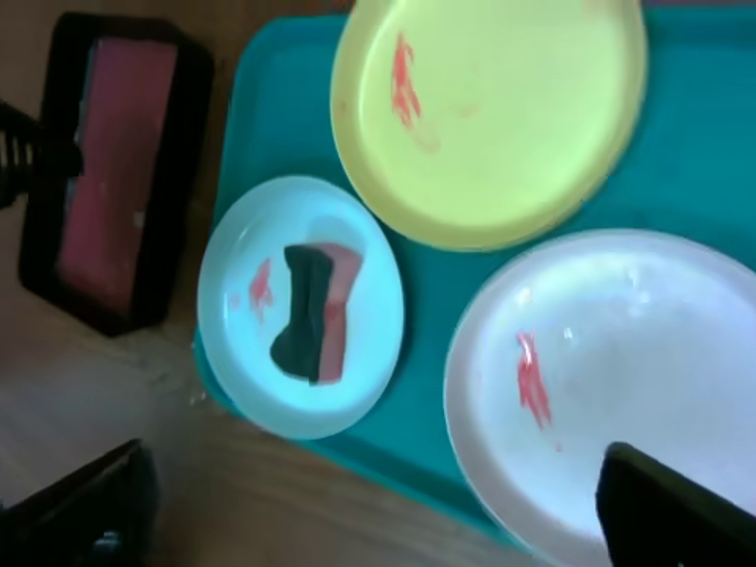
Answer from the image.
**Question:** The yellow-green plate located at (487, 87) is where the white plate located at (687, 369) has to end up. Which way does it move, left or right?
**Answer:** Left

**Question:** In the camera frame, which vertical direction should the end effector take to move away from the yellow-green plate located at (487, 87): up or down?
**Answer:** Down

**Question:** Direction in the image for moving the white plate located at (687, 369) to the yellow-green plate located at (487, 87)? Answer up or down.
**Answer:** Up

